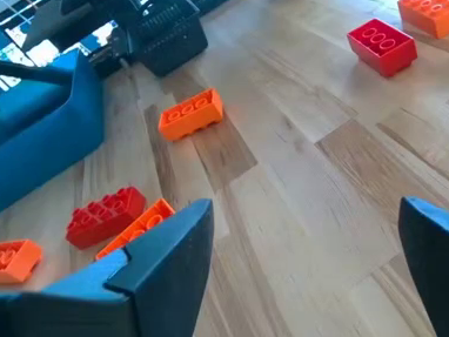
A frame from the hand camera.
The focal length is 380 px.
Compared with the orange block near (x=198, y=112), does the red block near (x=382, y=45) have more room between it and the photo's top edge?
no
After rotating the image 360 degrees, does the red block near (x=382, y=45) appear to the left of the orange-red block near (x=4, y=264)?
no
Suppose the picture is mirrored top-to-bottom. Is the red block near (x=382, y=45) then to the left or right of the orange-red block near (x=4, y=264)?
right
